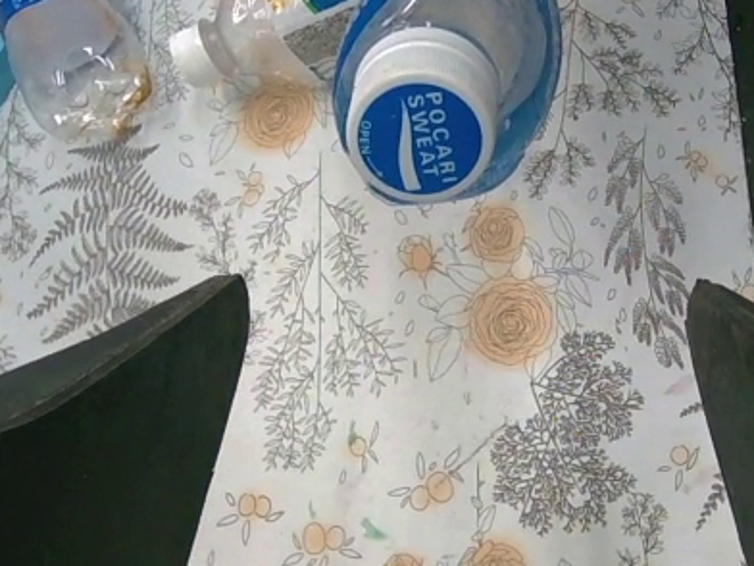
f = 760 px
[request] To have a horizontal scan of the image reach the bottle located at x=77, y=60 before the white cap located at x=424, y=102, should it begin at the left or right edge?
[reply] Left
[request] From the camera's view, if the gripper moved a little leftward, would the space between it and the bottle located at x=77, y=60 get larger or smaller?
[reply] Smaller
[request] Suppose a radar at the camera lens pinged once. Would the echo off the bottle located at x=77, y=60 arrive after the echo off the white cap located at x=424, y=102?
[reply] Yes
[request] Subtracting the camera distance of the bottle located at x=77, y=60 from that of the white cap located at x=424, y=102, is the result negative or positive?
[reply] Negative
